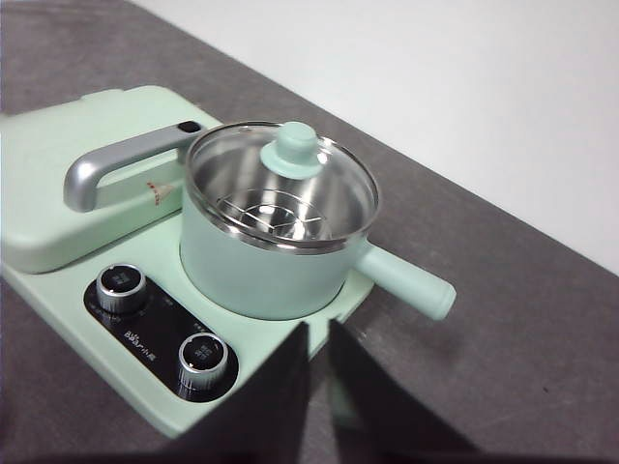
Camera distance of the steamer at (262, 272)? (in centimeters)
31.6
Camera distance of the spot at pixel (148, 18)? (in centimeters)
89.0
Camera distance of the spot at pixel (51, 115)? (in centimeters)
41.9
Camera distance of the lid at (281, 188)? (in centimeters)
40.5
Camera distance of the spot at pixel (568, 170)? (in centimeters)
61.7
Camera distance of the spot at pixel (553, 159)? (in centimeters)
62.2
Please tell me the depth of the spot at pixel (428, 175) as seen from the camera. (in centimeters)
71.4
